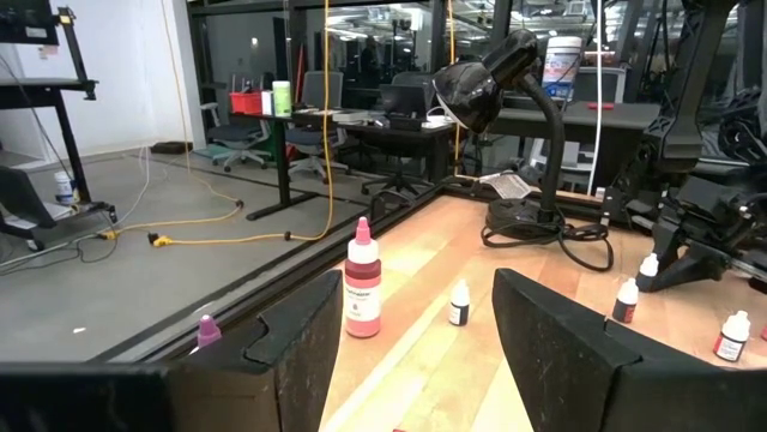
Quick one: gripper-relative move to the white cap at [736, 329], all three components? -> About 31.1 cm to the right, 16.0 cm down and 20.4 cm forward.
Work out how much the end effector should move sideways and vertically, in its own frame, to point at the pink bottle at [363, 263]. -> The in-plane displacement from the gripper axis to the pink bottle at [363, 263] amounts to 3.2 cm to the left and 10.3 cm down.
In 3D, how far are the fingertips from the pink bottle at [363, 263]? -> Around 24.8 cm to the pink bottle at [363, 263].
